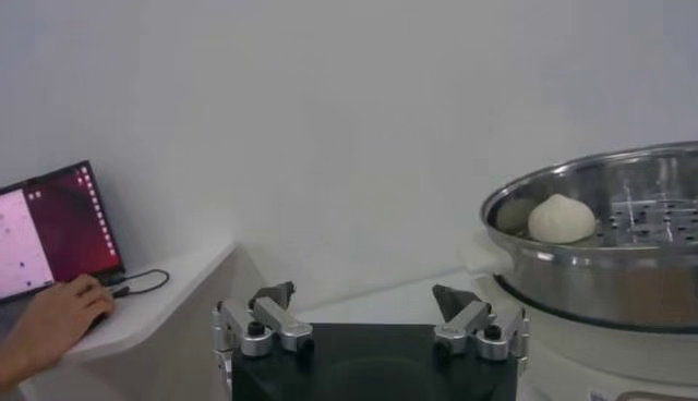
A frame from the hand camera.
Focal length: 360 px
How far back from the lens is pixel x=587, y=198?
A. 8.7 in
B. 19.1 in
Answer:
B
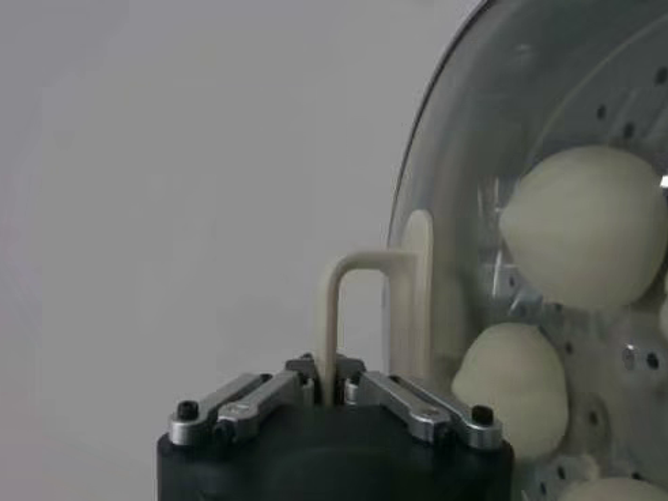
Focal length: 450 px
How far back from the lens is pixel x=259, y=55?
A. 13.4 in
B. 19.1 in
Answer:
B
